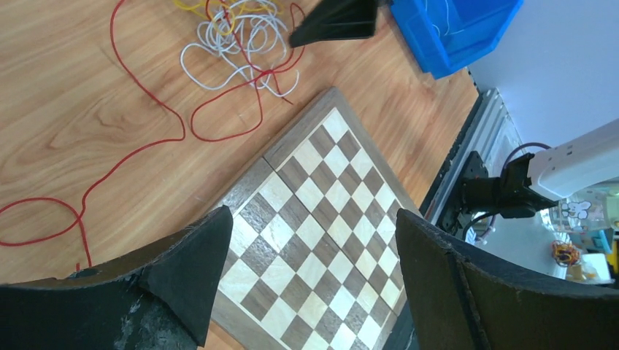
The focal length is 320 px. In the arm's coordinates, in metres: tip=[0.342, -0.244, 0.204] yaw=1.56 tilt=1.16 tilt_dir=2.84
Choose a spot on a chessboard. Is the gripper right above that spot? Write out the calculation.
Chessboard: at (312, 295)
Spot straight below the gripper: (201, 223)
Gap right in the picture ≈ 0.121 m
Gap up in the picture ≈ -0.076 m
Picture right, in the arm's axes = (cos(yaw), sin(yaw)) = (cos(1.56), sin(1.56)) = (0.011, 1.000)
Picture up, in the arm's axes = (-sin(yaw), cos(yaw)) = (-1.000, 0.011)
Move = gap right × picture right + gap up × picture up = 0.121 × (0.011, 1.000) + (-0.076) × (-1.000, 0.011) = (0.077, 0.120) m
Goal = tip + move = (0.342, -0.244) + (0.077, 0.120) = (0.419, -0.124) m
Length of the move = √(0.077² + 0.120²) = 0.143 m
Lined up (within 0.02 m)? 0.143 ≥ 0.02, so no
